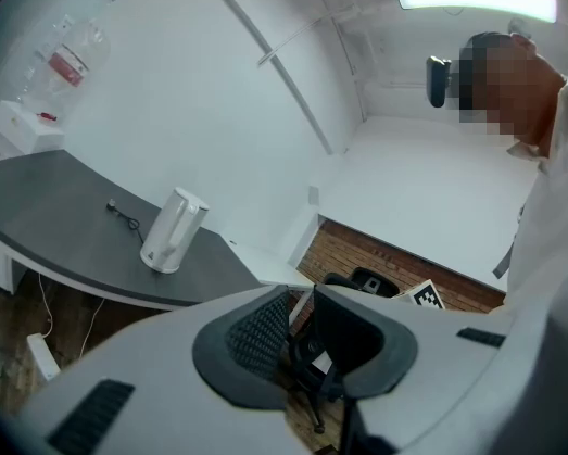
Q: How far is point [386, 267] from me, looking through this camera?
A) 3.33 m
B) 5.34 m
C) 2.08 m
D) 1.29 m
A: D
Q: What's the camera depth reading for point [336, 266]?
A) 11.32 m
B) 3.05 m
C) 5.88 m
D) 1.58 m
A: D
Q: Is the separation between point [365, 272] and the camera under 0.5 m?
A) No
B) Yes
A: A
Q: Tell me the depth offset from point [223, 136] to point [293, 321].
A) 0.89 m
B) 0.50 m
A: B
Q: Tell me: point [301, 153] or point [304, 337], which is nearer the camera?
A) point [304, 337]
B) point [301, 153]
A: A
